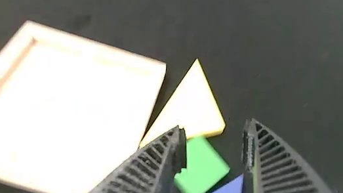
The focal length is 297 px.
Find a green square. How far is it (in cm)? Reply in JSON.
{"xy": [202, 168], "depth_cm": 21.8}
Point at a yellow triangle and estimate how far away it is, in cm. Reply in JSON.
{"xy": [188, 105], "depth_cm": 24.7}
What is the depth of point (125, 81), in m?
0.25
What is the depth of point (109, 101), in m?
0.23
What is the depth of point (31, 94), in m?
0.22
